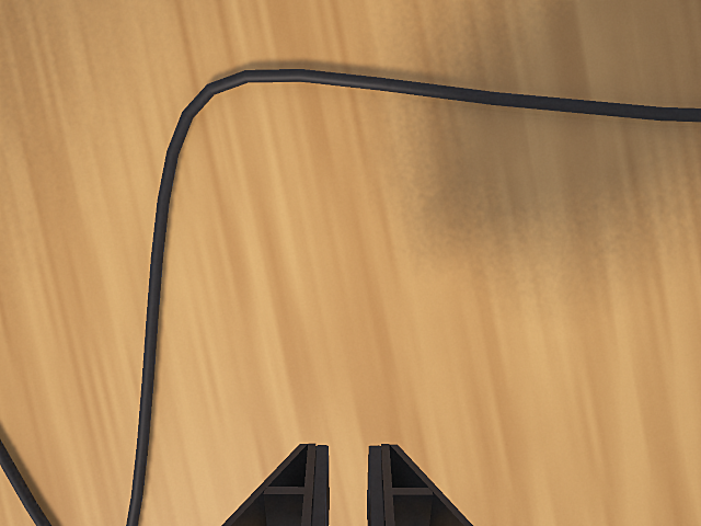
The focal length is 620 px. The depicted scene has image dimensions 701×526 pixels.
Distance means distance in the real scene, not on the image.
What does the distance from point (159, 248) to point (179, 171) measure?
2.3cm

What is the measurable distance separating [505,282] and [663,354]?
0.046 m

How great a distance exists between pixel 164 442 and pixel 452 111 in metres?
0.127

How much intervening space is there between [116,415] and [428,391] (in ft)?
0.308

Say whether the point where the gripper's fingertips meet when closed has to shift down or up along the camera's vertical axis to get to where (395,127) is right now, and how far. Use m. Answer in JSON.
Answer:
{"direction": "up", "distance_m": 0.080}

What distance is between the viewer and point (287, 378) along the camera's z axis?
17.9 centimetres

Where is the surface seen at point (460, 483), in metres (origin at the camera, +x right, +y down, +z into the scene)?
(0.031, 0.063, 0.175)

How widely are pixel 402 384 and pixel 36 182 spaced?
123mm

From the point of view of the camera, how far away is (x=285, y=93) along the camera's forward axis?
17.2 cm

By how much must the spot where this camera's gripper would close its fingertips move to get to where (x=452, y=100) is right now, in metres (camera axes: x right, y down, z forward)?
(0.028, -0.087, 0.040)

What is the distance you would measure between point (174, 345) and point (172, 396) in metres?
0.015

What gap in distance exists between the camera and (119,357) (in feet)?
0.605

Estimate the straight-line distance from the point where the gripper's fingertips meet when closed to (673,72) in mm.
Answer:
129

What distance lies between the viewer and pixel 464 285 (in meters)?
0.170

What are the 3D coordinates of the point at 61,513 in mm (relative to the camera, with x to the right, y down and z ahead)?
(-89, 77, 191)

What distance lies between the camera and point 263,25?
17.1 cm

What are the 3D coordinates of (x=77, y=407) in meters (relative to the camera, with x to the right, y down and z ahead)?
(-0.083, 0.044, 0.188)

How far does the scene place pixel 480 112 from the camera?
16.6cm

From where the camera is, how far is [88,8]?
0.581ft

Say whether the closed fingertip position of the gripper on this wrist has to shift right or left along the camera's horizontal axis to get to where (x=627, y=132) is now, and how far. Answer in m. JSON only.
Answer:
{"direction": "right", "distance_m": 0.073}

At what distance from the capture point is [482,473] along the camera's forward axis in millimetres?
174

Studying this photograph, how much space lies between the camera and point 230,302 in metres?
0.179
